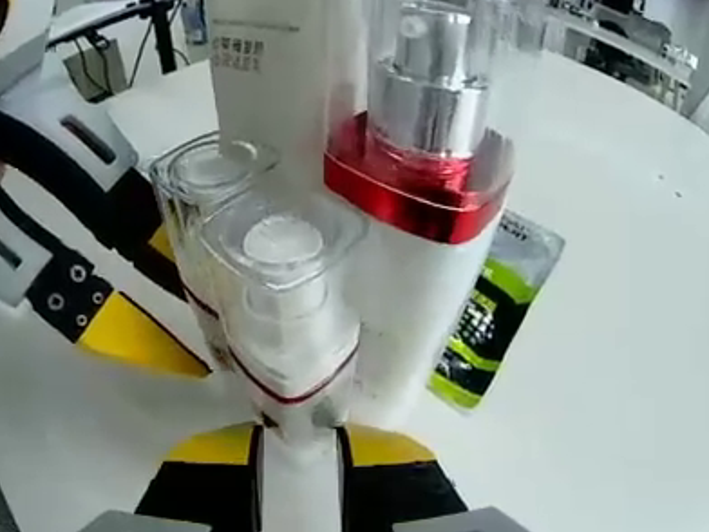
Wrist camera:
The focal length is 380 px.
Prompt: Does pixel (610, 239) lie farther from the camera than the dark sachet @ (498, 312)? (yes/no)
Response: yes

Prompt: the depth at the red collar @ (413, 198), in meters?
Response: About 0.071 meters.

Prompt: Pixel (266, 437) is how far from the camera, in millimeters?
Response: That's 154 millimeters.

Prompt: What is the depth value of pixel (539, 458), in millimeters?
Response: Roughly 151 millimeters.

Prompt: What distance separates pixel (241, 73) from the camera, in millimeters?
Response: It's roughly 90 millimeters from the lens.

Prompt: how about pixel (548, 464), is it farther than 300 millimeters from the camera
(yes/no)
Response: no

